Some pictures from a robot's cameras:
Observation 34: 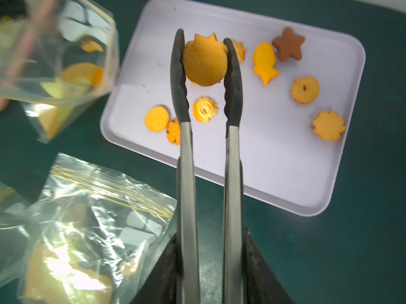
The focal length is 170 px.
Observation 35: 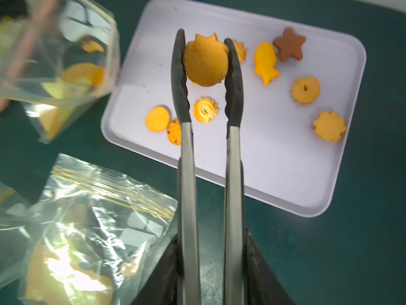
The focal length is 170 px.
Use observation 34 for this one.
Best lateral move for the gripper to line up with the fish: right.
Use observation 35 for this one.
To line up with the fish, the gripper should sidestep right.
